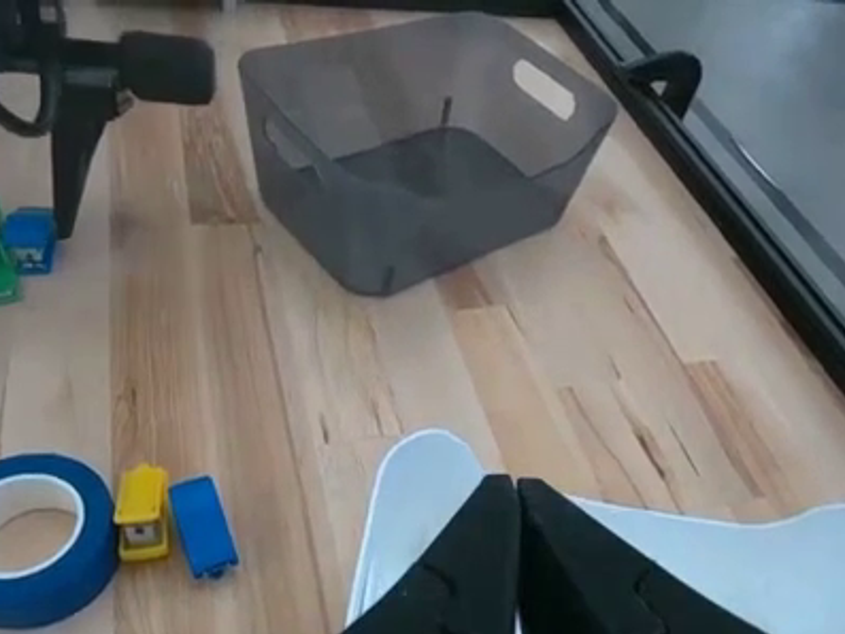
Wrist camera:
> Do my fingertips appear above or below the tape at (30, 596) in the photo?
Above.
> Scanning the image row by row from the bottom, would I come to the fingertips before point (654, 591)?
Nope.
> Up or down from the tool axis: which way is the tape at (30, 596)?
Down.
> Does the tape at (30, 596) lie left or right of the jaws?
Left.
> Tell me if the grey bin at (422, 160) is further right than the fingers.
Nope.
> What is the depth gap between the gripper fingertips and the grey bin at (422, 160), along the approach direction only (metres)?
0.41 m.
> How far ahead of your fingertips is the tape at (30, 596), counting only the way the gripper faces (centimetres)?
10 cm.
